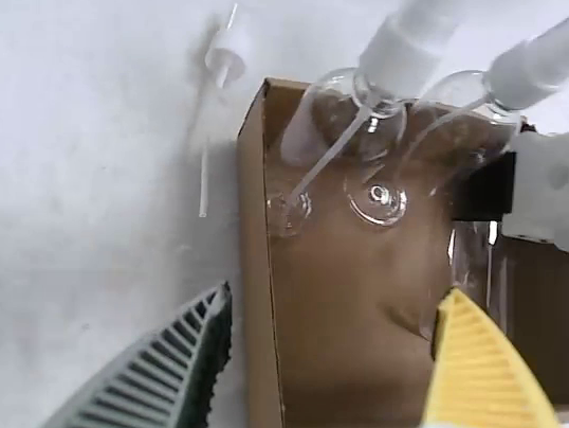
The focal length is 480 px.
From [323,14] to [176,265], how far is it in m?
0.203

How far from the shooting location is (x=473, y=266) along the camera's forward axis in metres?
0.282

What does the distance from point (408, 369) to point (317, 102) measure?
0.146 meters

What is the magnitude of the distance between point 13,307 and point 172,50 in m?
0.161

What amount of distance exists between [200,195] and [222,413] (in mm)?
103

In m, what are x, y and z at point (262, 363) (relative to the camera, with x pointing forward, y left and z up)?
(0.189, 0.009, -0.059)

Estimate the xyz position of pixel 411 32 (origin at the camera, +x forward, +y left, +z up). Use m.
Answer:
(0.138, -0.037, 0.052)

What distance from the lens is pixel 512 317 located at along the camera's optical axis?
0.270 metres

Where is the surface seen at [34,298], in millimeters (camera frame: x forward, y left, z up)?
(200, 106, -36)

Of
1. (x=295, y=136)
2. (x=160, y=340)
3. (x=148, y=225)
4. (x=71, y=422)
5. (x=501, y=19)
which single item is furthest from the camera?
(x=501, y=19)

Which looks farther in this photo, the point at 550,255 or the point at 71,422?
the point at 550,255

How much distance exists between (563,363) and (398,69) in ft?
0.597

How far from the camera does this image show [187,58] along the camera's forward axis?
0.898 ft

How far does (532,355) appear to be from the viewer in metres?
0.256

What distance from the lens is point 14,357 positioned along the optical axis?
0.190 meters

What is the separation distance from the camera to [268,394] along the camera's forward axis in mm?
179

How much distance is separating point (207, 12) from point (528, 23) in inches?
10.42

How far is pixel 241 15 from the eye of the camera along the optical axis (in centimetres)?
29.8

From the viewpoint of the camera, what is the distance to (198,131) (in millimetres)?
257

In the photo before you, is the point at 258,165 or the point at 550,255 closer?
the point at 258,165

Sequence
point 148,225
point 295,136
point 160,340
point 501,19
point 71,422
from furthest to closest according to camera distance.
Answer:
point 501,19, point 148,225, point 295,136, point 160,340, point 71,422

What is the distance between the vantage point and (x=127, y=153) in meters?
0.239
